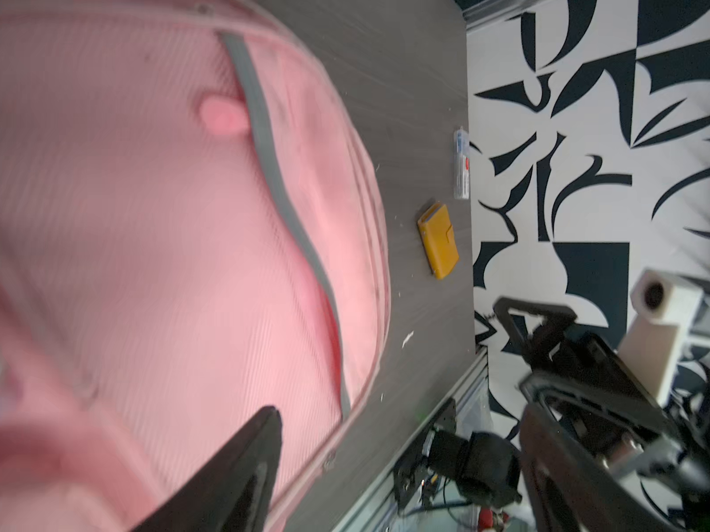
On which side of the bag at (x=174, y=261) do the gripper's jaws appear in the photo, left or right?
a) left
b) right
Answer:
b
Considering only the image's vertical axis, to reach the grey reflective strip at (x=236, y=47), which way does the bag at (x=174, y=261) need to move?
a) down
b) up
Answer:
b
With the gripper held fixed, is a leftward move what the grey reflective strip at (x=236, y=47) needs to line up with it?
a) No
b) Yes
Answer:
a
